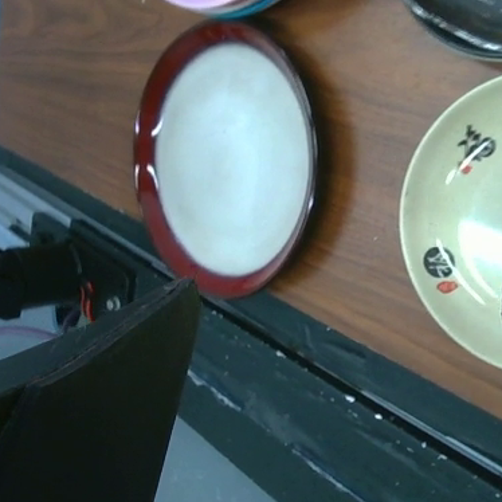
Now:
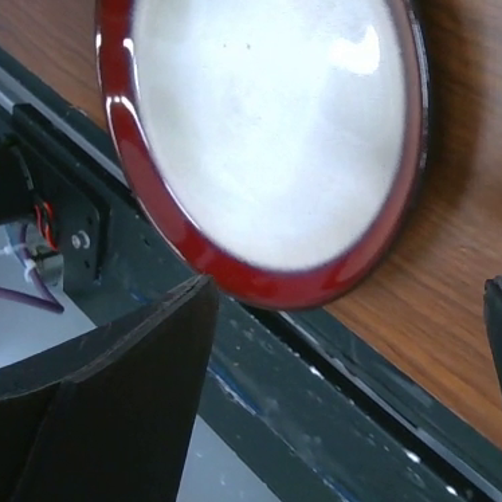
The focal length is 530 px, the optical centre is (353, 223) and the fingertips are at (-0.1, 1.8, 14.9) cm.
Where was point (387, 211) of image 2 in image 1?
[304, 207]
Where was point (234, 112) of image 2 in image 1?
[215, 175]
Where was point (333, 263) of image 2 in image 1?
[279, 254]
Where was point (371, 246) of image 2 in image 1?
[296, 233]
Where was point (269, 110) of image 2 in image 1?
[235, 168]
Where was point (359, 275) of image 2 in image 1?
[289, 255]
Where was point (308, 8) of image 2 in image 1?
[254, 103]
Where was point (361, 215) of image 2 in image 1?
[293, 215]
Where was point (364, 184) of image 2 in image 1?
[292, 195]
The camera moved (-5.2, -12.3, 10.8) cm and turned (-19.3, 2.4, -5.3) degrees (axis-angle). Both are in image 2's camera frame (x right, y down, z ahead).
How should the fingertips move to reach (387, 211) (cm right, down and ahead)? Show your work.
In image 1: (304, 207)
Lens distortion: small
With the camera's turn undone = (304, 207) rotated by (19.3, -2.4, 5.3) degrees = (288, 13)
Parallax in y = 13 − 211 = -198 px
Pixels from centre = 13 − 223 = -210 px
Depth = (focal length × move down − pixels from centre × move ahead) ÷ parallax = (530 × (-12.3) − (-210) × 10.8) ÷ (-198) = (-6519 − (-2268)) ÷ (-198) = -4251 ÷ (-198) = 21.5 cm
Right of the camera = (x − centre x) × depth ÷ focal length = (387 − 353) × 21.5 ÷ 530 = 1.4 cm
Down from the camera = (y − centre y) × depth ÷ focal length = (211 − 223) × 21.5 ÷ 530 = -0.5 cm
Offset = (right, down, depth) − fingertips = (1.4, -0.5, 21.5) − (-0.1, 1.8, 14.9) = (1.5, -2.3, 6.6) cm
Between the fingers? no
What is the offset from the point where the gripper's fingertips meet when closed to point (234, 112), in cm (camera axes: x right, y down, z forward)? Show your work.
In image 1: (215, 175)
Lens distortion: small
With the camera's turn undone = (215, 175) rotated by (19.3, -2.4, 5.3) degrees = (190, -36)
Parallax in y = -36 − 112 = -148 px
Pixels from centre = -36 − 223 = -259 px
Depth = (focal length × move down − pixels from centre × move ahead) ÷ parallax = (530 × (-12.3) − (-259) × 10.8) ÷ (-148) = (-6519 − (-2797.2)) ÷ (-148) = -3721.8 ÷ (-148) = 25.1 cm
Right of the camera = (x − centre x) × depth ÷ focal length = (234 − 353) × 25.1 ÷ 530 = -5.6 cm
Down from the camera = (y − centre y) × depth ÷ focal length = (112 − 223) × 25.1 ÷ 530 = -5.3 cm
Offset = (right, down, depth) − fingertips = (-5.6, -5.3, 25.1) − (-0.1, 1.8, 14.9) = (-5.5, -7.1, 10.2) cm
Between the fingers? no
